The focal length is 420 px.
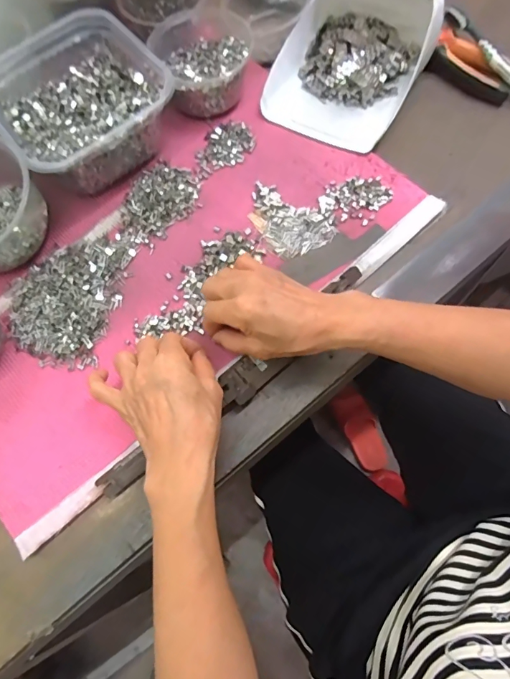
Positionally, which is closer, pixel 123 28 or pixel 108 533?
pixel 108 533

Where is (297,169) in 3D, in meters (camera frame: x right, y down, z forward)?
(0.047, -0.187, 0.489)

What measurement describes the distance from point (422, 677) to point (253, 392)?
0.779 ft

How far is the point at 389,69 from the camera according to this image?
1.694 ft

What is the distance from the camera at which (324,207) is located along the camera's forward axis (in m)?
0.46

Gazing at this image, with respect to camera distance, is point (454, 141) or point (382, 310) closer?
point (382, 310)

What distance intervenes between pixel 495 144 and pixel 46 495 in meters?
0.59

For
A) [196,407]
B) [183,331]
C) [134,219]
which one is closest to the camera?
[196,407]

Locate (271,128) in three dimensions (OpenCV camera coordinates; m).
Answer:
(0.018, -0.242, 0.512)

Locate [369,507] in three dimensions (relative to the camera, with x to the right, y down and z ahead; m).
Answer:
(0.152, 0.226, 0.544)

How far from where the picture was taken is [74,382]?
40.0cm

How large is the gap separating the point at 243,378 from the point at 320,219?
0.634 feet

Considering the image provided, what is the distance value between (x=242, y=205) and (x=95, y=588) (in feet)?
1.32

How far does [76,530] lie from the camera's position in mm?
357

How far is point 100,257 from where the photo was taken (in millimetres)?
444

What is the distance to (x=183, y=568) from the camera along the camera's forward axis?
0.882ft

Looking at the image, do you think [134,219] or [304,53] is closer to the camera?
[134,219]

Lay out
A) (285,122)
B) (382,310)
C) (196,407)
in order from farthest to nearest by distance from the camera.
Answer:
(285,122) > (382,310) > (196,407)

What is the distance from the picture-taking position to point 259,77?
1.789 ft

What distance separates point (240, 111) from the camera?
0.52 m

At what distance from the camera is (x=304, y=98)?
0.53 m

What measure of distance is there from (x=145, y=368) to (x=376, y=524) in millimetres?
375

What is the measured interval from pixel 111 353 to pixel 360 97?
406 millimetres
